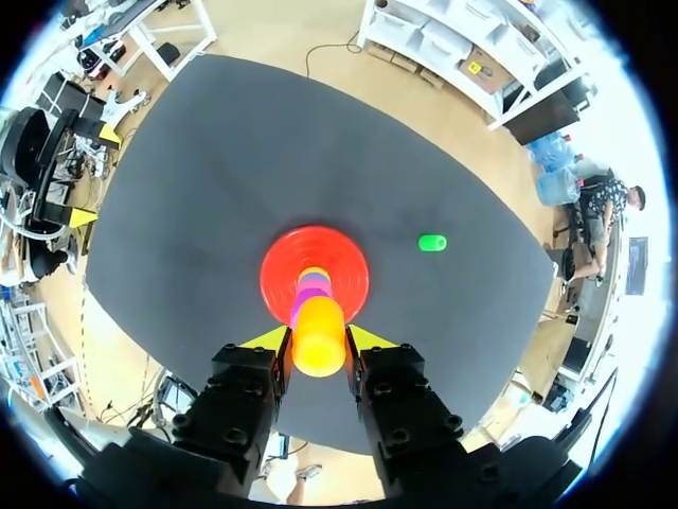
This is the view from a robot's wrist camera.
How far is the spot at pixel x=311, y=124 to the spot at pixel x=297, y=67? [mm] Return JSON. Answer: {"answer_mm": 1213}
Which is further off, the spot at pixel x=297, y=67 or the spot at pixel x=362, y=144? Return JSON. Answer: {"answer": "spot at pixel x=297, y=67"}
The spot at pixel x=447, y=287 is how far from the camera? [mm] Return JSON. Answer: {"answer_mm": 370}
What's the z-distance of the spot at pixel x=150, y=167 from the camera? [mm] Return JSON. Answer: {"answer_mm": 336}
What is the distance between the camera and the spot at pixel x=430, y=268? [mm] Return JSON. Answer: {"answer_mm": 368}
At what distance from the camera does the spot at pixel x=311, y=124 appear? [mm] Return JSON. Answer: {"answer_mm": 354}
